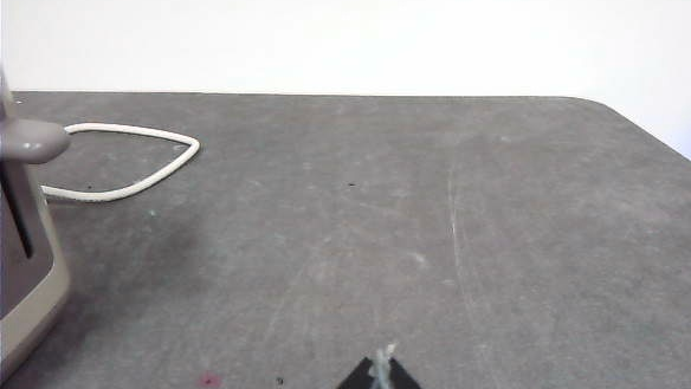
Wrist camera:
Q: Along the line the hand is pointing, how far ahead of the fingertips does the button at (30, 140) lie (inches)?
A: 5 inches
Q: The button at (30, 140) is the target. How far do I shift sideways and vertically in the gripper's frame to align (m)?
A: 0.15 meters to the left, 0.04 meters up
